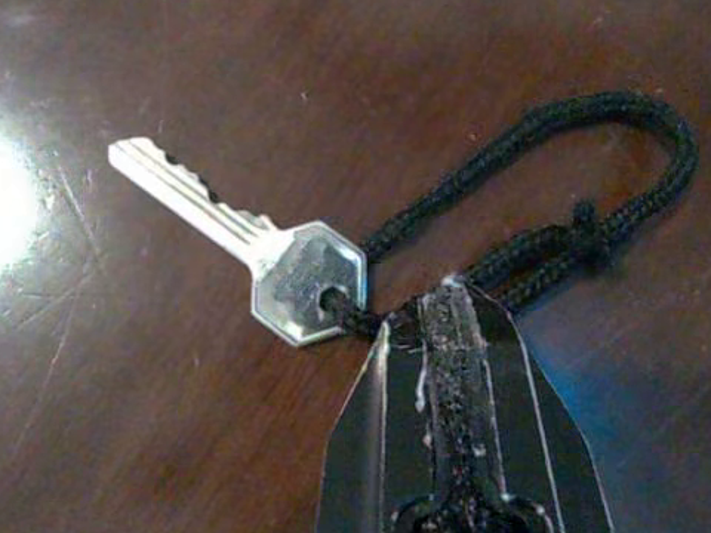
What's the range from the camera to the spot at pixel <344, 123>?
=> 125 mm
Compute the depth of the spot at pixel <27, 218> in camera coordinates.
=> 123 mm
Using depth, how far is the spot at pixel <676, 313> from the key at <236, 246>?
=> 85 mm
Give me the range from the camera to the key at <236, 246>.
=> 119 mm
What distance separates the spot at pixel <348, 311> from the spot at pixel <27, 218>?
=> 68 mm
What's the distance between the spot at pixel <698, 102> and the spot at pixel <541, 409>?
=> 88 mm
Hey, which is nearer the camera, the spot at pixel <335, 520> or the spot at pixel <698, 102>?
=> the spot at pixel <335, 520>
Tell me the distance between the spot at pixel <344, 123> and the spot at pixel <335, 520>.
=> 83 mm
